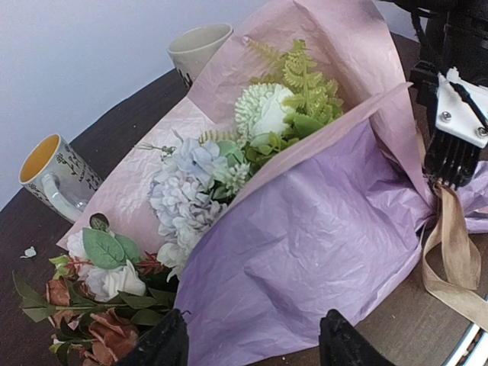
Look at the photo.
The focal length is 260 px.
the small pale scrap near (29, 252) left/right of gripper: Left.
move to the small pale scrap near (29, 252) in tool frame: Left by 38 cm, then down by 14 cm, then forward by 18 cm.
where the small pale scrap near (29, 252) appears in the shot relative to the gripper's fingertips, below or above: Above.
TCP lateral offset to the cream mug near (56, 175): Left by 25 cm.
